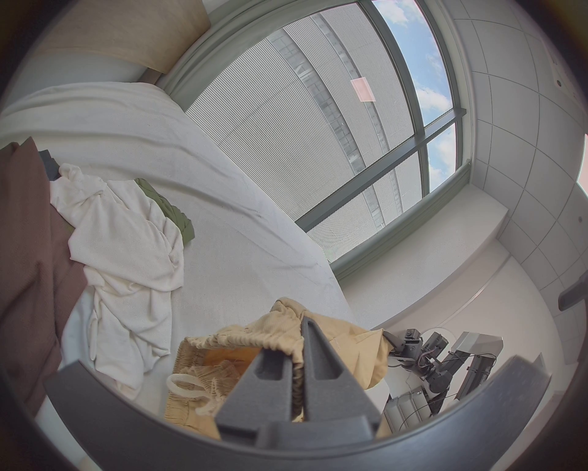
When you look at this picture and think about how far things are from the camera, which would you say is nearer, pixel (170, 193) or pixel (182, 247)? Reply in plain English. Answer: Between pixel (170, 193) and pixel (182, 247), the lens is nearest to pixel (182, 247).
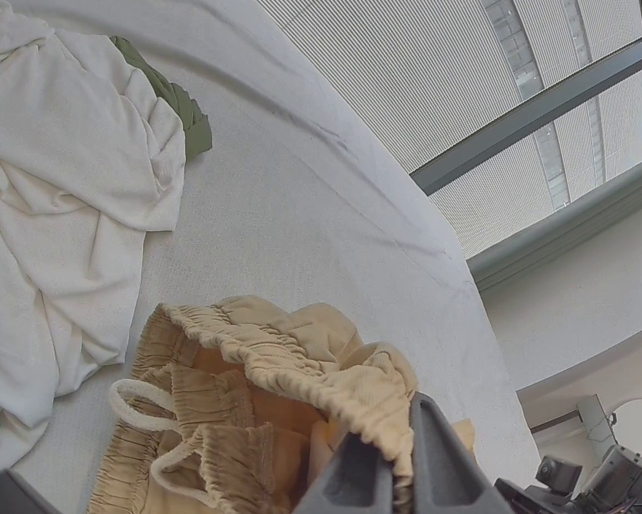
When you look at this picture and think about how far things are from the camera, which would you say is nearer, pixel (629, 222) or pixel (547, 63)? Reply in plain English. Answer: Between pixel (629, 222) and pixel (547, 63), the lens is nearest to pixel (547, 63).
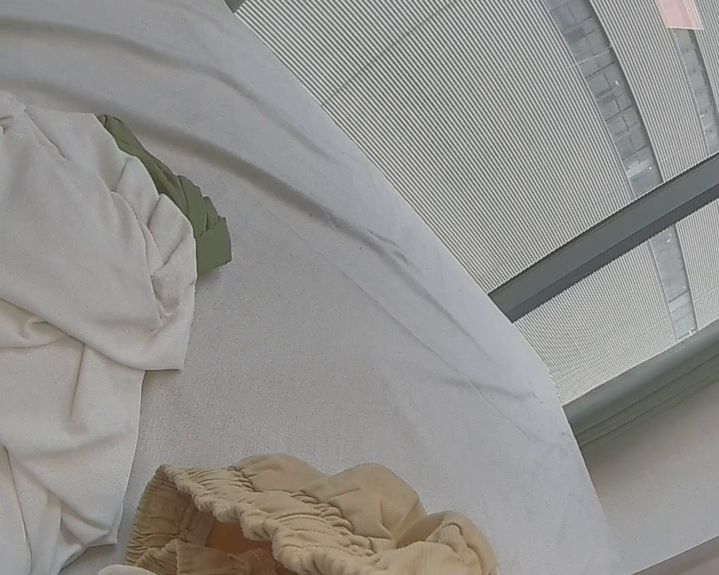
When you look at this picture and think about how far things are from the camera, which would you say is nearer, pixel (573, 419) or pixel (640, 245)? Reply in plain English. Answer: Between pixel (573, 419) and pixel (640, 245), the lens is nearest to pixel (640, 245).
